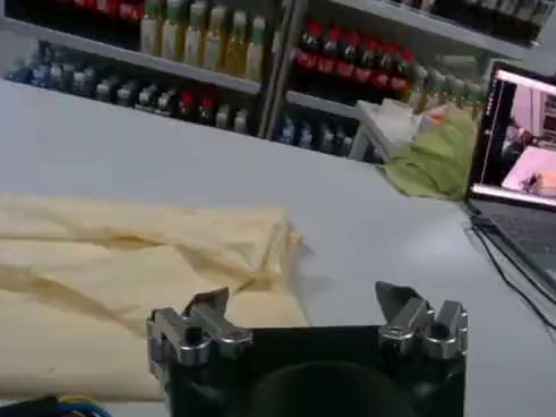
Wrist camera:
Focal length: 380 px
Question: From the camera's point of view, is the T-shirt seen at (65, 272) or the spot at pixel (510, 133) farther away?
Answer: The spot at pixel (510, 133).

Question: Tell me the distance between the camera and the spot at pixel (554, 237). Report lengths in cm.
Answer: 60.4cm.

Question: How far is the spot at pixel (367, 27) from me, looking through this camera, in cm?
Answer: 153.3cm.

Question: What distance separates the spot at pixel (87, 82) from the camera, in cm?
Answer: 138.3cm.

